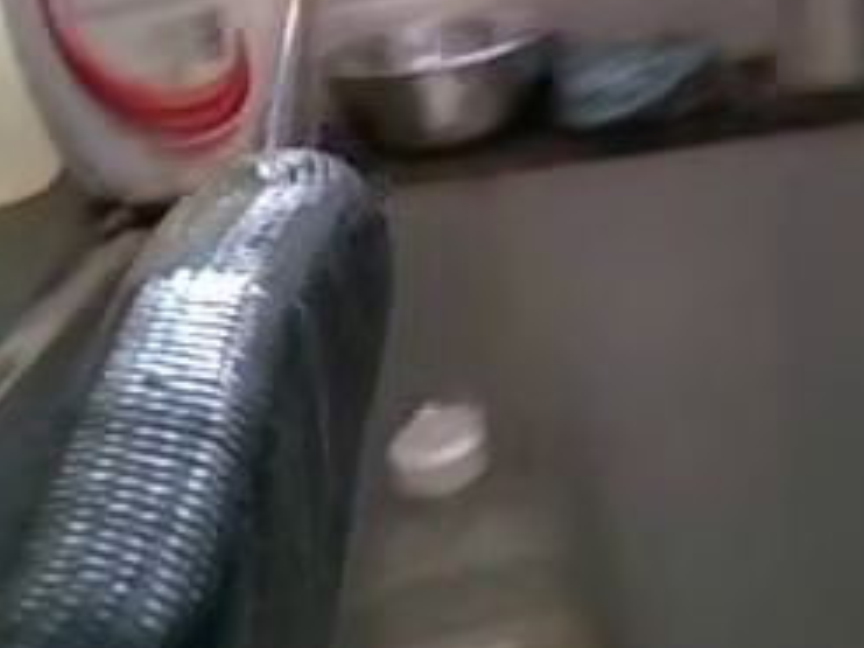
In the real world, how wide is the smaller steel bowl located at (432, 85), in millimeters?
71mm
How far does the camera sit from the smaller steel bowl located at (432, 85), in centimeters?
47.1cm
